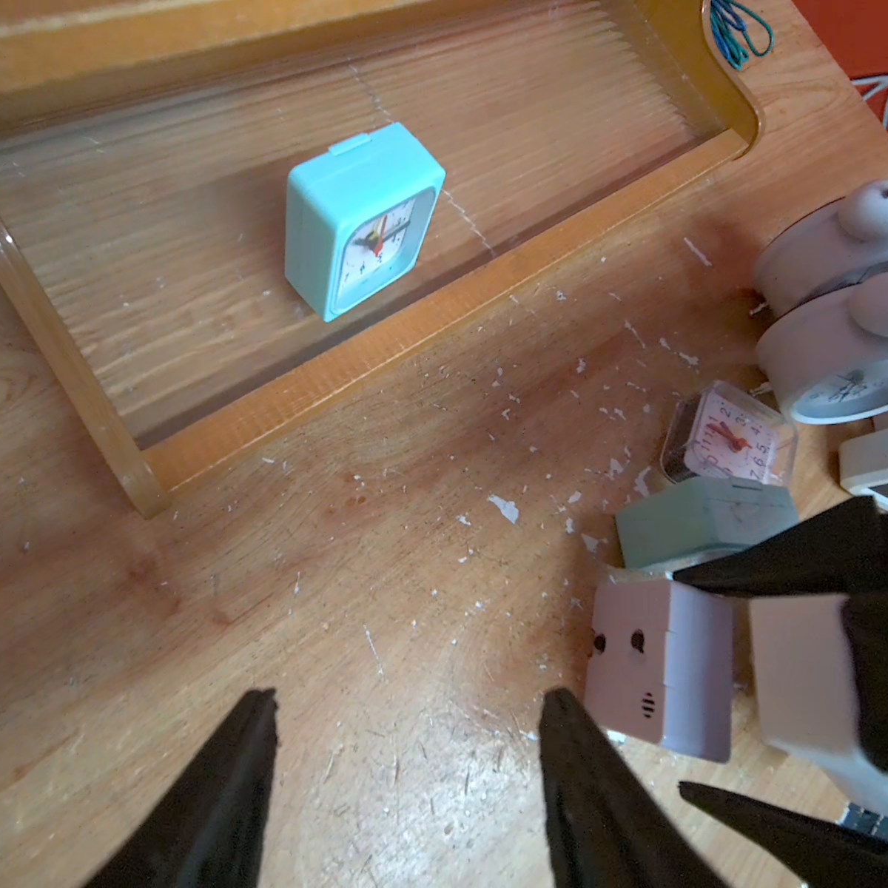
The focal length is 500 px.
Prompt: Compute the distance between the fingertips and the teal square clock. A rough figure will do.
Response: It's 16 centimetres.

